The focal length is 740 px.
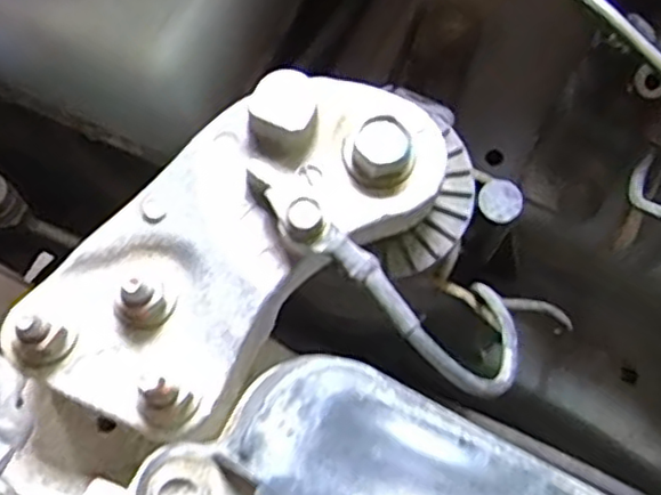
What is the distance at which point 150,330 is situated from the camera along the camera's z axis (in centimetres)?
22.7

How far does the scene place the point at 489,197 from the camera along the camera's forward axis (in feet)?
0.872

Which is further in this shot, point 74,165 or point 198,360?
point 74,165

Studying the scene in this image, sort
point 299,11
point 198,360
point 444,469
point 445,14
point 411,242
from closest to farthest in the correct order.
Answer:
1. point 444,469
2. point 198,360
3. point 411,242
4. point 445,14
5. point 299,11

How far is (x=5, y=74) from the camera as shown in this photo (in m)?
0.358

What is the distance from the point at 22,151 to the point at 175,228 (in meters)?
0.224

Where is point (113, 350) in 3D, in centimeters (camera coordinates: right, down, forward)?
(-6.5, 3.1, 22.6)

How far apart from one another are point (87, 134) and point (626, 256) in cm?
26.2

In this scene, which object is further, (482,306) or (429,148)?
(482,306)

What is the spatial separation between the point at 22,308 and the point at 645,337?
0.286 m

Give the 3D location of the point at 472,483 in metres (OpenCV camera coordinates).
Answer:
(0.028, 0.046, 0.144)

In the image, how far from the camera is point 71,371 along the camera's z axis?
0.224 metres

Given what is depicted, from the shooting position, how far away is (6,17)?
12.35 inches

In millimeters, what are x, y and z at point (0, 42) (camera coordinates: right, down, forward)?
(-144, -90, 333)

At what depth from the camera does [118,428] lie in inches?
9.86

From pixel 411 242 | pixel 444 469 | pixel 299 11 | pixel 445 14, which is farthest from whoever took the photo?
pixel 299 11

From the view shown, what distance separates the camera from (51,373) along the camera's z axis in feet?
0.734

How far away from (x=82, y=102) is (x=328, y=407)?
0.243m

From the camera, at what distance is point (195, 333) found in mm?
227

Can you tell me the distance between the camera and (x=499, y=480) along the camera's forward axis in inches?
5.67

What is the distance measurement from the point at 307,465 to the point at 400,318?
63 millimetres

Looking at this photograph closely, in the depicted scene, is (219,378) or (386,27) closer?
(219,378)
